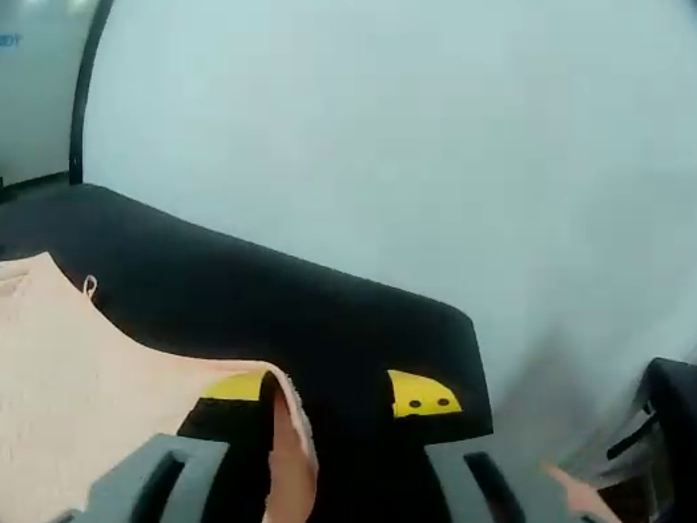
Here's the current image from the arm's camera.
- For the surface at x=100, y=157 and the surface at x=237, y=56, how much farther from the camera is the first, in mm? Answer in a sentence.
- Along the depth axis, the surface at x=100, y=157 lies beyond the surface at x=237, y=56 by 180 mm.
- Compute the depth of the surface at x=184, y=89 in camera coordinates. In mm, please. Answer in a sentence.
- The surface at x=184, y=89 sits 451 mm from the camera.
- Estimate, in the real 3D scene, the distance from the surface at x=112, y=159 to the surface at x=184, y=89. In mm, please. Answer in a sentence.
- A straight line from the surface at x=112, y=159 to the surface at x=184, y=89 would be 373 mm long.
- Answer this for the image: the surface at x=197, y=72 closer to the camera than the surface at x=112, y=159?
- Yes.
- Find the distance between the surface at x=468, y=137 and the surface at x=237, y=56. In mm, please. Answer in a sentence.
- The estimated distance from the surface at x=237, y=56 to the surface at x=468, y=137 is 448 mm.
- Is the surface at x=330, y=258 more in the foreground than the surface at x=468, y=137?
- No.
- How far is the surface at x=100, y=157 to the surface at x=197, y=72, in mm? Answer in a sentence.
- Measured in 3D, the distance from the surface at x=100, y=157 to the surface at x=197, y=72 is 500 mm.
